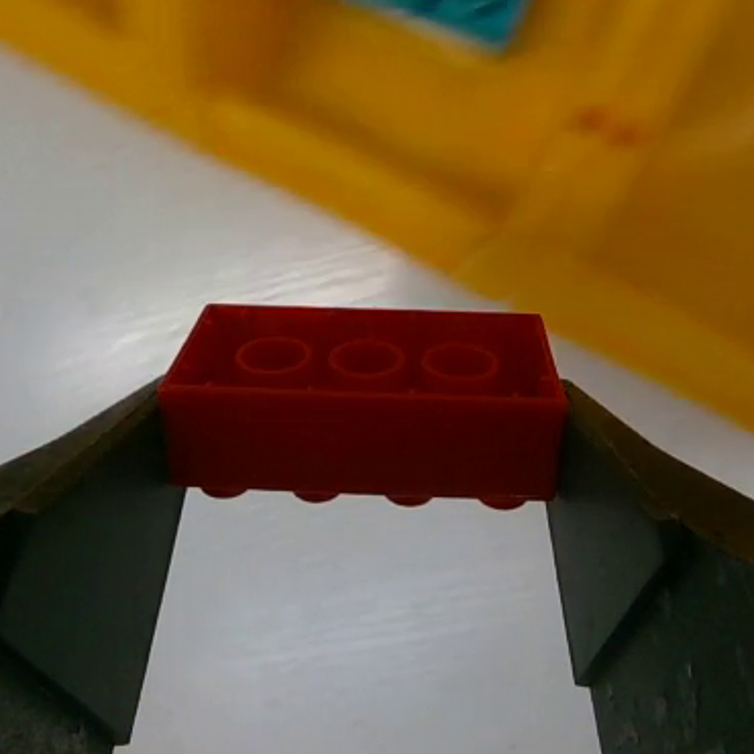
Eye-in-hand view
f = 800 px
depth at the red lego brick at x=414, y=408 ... 12.3 centimetres
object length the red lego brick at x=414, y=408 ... 6.4 centimetres
